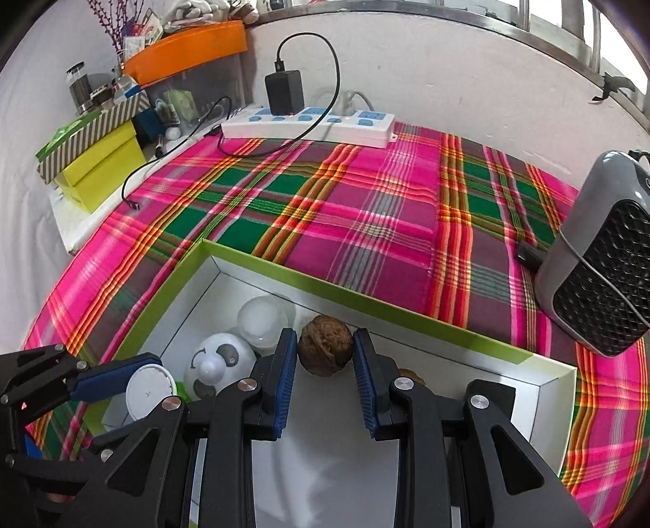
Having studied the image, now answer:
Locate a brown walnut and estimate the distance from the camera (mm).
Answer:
(325, 349), 109 mm

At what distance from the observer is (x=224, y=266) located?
163mm

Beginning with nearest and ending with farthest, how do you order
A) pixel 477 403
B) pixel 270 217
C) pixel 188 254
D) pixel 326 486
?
pixel 477 403 → pixel 326 486 → pixel 188 254 → pixel 270 217

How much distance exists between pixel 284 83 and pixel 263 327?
30.9 centimetres

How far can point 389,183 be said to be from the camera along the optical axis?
0.23 meters

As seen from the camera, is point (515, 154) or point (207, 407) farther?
point (515, 154)

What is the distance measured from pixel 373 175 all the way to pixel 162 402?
0.807 feet

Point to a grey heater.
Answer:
[603, 264]

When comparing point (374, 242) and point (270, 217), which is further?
point (270, 217)

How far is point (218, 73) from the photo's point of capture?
14.20 inches

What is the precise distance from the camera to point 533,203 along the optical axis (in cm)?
21.6

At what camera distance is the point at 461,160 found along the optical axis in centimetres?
26.7

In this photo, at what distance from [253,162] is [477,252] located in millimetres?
258

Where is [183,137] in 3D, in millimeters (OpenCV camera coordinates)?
(-274, -248, 394)

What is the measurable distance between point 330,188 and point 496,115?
32.2 cm

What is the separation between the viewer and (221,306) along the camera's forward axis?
0.515 ft

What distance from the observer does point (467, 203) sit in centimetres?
21.3

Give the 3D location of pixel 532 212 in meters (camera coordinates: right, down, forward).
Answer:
(0.228, -0.058, 0.205)

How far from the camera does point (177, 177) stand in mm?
282
